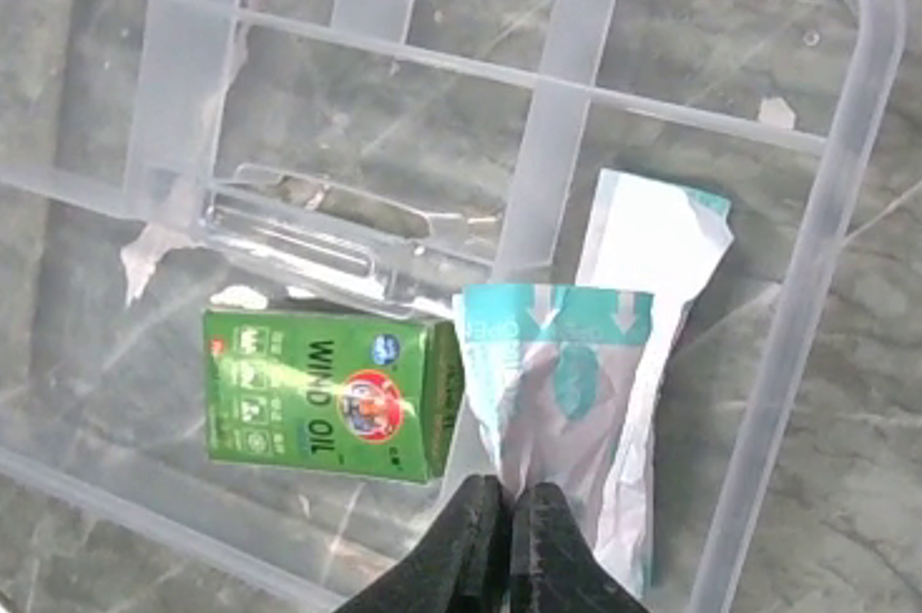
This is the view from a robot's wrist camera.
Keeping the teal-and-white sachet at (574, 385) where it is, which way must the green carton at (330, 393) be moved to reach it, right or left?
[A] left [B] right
[B] right
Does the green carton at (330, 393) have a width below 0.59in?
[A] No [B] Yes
[A] No
